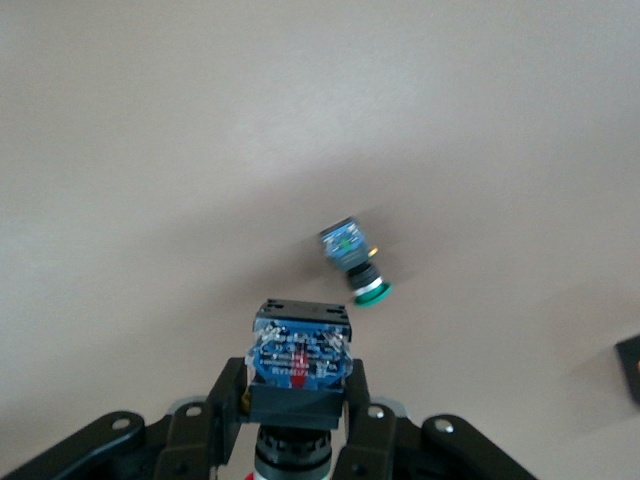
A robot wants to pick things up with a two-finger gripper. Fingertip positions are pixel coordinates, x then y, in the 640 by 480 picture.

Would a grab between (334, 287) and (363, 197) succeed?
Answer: Yes

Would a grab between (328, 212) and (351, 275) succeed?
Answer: Yes

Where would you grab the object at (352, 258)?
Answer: [[314, 253], [376, 229]]

